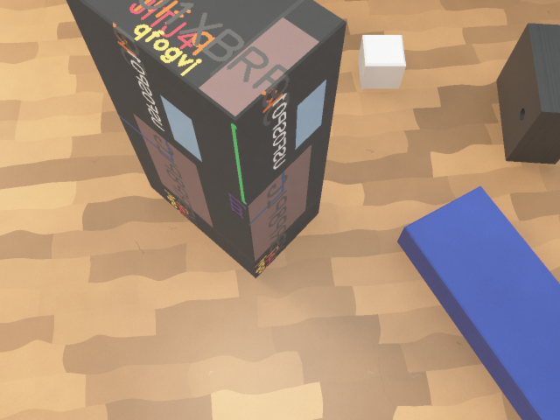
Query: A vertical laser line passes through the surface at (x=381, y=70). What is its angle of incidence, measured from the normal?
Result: 89°
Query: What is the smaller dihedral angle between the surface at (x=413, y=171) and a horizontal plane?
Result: 0°
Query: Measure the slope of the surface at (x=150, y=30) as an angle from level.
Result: 0°
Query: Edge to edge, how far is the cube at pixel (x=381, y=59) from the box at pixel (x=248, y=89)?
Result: 0.089 m
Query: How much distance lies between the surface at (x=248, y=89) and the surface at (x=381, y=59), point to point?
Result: 0.195 m
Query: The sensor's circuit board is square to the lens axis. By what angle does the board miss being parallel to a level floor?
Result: 25°
